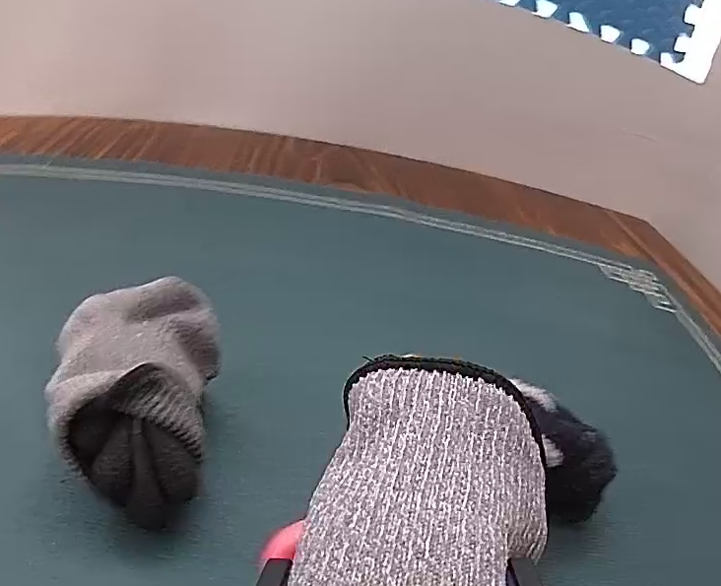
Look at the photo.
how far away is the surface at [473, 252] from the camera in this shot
0.516 m or so.
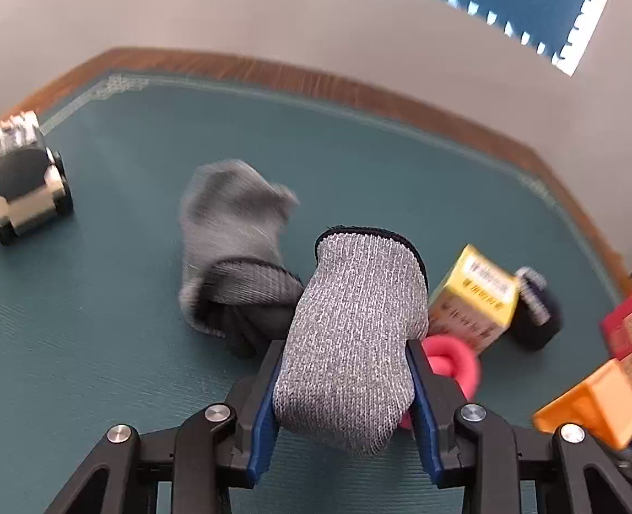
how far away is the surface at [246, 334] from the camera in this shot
0.153 m or so.
